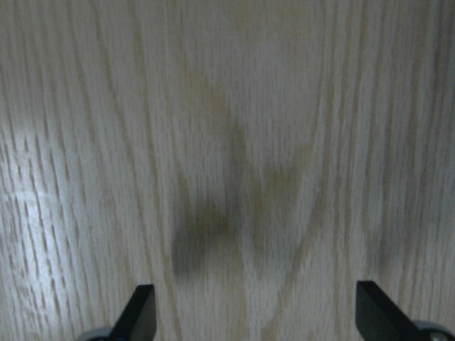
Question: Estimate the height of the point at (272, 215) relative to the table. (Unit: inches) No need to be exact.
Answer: 0 inches

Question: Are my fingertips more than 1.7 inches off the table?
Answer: No

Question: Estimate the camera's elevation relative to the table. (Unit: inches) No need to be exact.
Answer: 6 inches

